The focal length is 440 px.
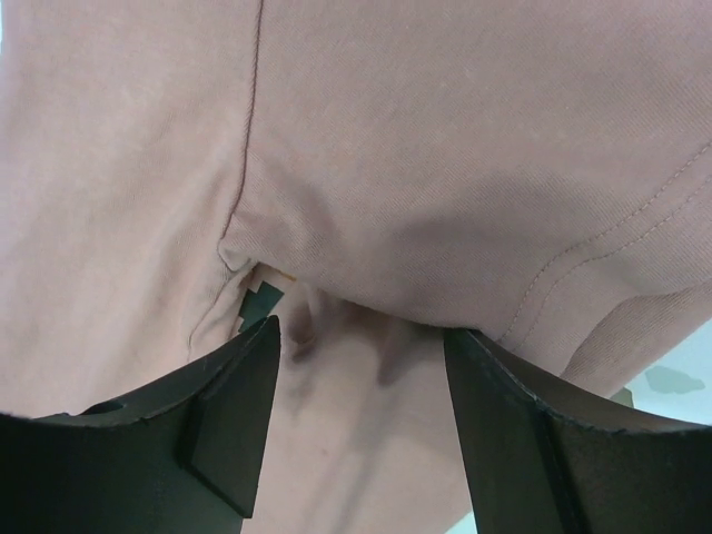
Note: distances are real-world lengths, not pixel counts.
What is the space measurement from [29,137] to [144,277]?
0.213 feet

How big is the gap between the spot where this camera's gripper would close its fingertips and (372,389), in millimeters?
31

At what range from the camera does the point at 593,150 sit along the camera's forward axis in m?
0.107

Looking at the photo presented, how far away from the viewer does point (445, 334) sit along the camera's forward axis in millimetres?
143

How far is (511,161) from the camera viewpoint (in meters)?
0.112

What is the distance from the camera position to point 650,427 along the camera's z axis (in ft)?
0.201

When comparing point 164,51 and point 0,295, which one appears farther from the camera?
point 0,295

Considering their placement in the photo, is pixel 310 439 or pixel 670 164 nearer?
pixel 670 164

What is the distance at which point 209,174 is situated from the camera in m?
0.144

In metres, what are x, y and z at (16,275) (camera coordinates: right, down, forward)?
(-0.149, 0.001, 0.185)

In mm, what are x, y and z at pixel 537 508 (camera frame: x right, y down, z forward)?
(28, 39, 71)

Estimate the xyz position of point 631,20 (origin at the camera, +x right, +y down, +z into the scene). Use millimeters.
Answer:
(60, -57, 97)

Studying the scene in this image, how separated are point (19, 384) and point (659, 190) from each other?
0.869 ft

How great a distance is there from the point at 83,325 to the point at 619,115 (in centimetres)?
20.5

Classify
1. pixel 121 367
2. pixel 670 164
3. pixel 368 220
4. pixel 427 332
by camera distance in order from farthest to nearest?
pixel 121 367
pixel 427 332
pixel 368 220
pixel 670 164

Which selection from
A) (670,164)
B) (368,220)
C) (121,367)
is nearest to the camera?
(670,164)

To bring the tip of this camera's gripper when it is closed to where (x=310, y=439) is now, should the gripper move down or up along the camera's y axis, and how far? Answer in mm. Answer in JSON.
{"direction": "down", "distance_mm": 52}

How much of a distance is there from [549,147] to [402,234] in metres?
0.045

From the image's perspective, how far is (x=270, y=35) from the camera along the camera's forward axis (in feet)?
0.404

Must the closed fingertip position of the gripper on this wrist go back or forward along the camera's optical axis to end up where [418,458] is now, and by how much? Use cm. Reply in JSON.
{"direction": "forward", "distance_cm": 2.1}

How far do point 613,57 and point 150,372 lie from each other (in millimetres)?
190

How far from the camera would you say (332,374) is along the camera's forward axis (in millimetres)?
169

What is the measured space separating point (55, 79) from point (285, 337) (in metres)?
0.119

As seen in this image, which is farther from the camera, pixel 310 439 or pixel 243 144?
pixel 310 439

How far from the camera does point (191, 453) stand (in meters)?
0.074

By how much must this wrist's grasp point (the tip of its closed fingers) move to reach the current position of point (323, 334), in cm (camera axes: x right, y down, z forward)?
(-1.4, 0.5, 1.4)

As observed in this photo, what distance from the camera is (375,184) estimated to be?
0.414 ft
